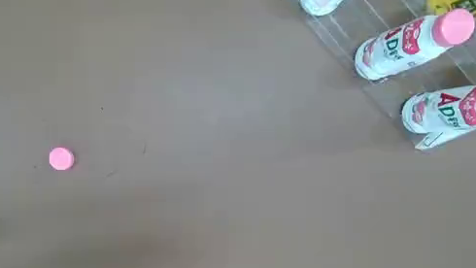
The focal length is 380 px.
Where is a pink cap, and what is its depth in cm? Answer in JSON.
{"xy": [455, 26], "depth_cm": 42.8}
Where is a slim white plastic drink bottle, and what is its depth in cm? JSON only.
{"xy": [463, 108], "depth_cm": 49.9}
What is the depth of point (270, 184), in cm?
65.0
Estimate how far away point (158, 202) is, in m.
0.655
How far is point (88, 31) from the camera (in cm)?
61.7
